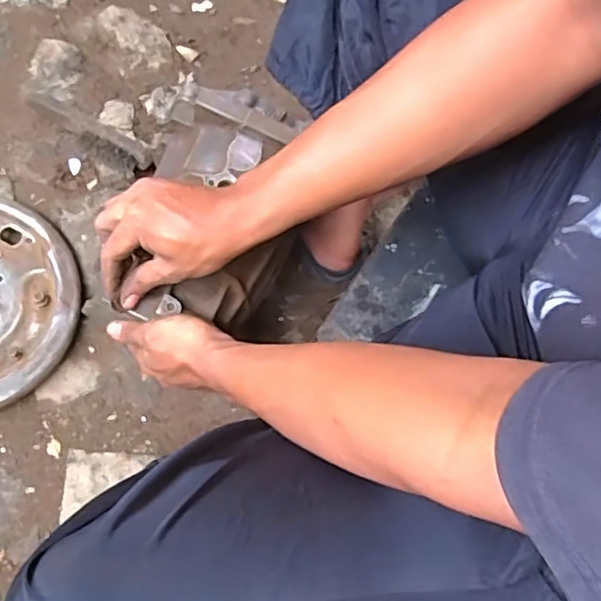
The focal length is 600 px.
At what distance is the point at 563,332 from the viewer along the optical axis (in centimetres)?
31.5

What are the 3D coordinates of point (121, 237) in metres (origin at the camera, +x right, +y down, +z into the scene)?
(-0.147, -0.049, 0.472)

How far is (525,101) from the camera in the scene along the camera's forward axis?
1.353 feet

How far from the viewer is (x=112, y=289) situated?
500mm

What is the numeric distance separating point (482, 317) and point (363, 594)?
0.764 feet

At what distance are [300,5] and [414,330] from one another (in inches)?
14.77

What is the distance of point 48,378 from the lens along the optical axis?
71.2cm

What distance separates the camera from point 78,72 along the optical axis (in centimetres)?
90.2

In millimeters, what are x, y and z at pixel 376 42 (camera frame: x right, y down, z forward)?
(63, -235, 597)

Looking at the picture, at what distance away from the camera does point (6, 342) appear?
70.5 centimetres

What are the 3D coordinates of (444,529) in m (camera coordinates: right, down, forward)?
(0.073, 0.122, 0.327)

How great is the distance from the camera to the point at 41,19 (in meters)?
0.935

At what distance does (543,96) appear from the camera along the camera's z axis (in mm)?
409

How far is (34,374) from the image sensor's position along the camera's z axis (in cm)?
68.9

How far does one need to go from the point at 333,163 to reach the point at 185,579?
30.0 cm

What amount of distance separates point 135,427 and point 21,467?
146mm
